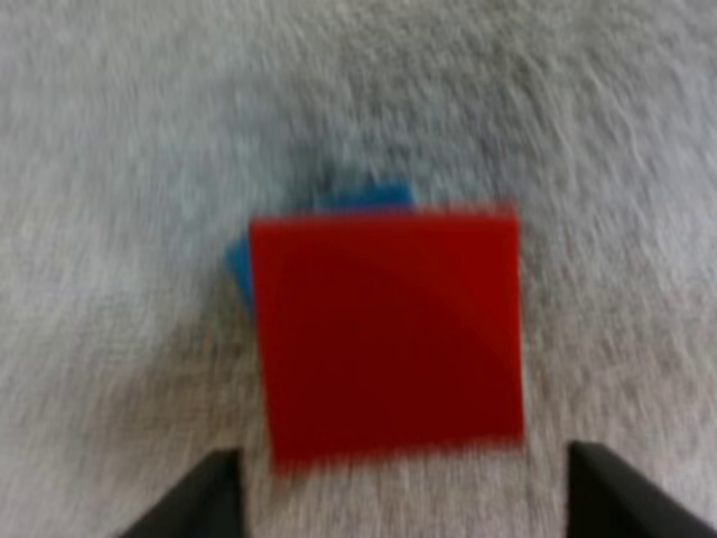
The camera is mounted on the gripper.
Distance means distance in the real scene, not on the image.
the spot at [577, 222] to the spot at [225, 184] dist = 0.079 meters
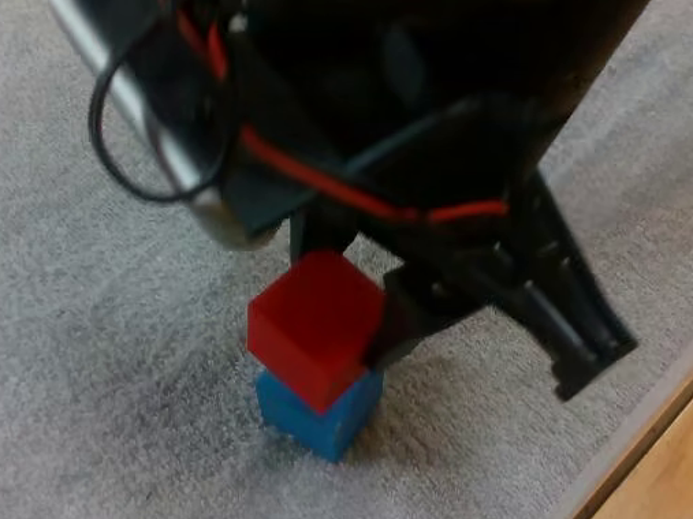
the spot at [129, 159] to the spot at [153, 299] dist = 0.065 meters
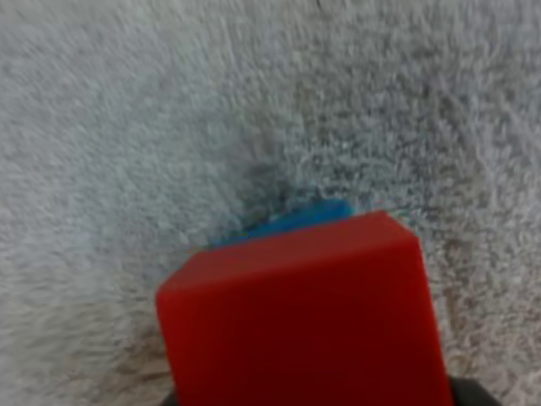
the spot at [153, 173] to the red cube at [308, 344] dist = 0.076 meters
